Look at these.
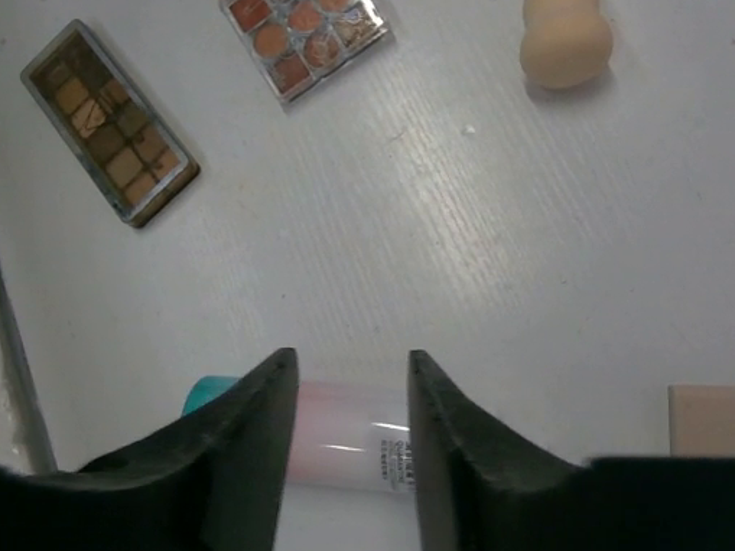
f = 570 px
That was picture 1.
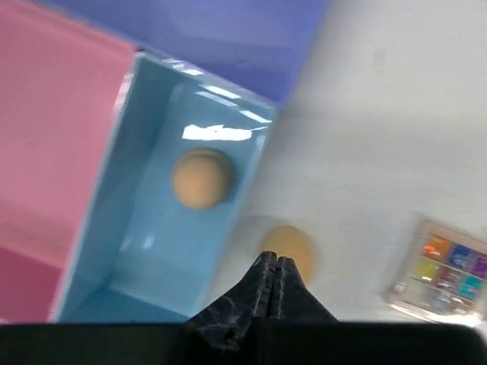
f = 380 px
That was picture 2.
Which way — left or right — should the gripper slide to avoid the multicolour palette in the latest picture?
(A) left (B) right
A
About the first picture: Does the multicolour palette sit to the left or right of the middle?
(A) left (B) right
A
